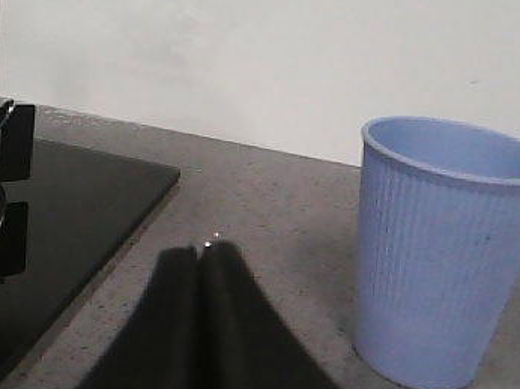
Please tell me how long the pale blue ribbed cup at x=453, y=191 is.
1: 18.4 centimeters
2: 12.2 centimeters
2

